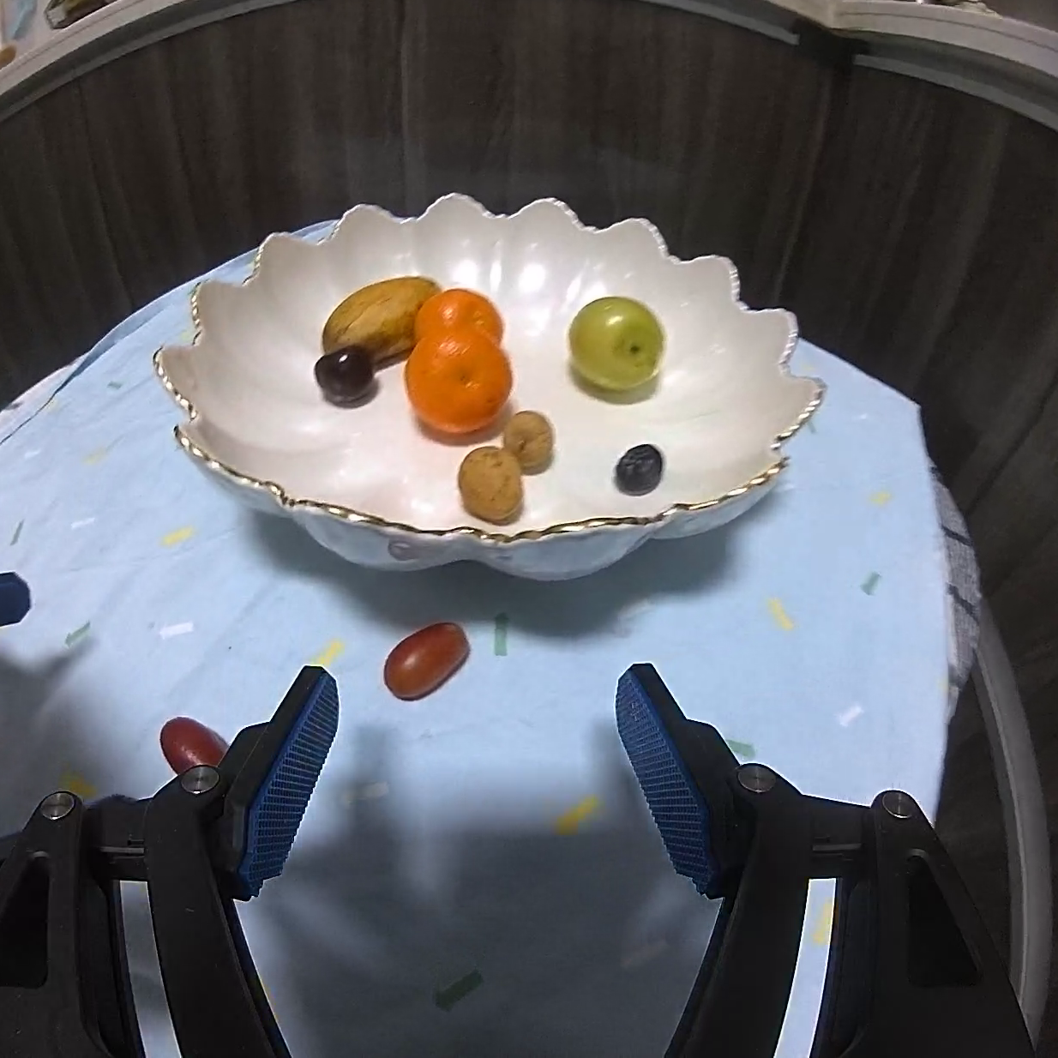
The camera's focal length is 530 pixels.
Q: If you set the blueberry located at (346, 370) next to the green apple on a table, which would be smaller?
[a] the blueberry
[b] the green apple
A: [a] the blueberry
Q: In this image, would the blueberry be right or left of the green apple?
[a] right
[b] left
A: [b] left
Q: In terms of the image's left and right, which way does the bowl located at (361, 475) go to reach the green apple?
[a] left
[b] right
A: [b] right
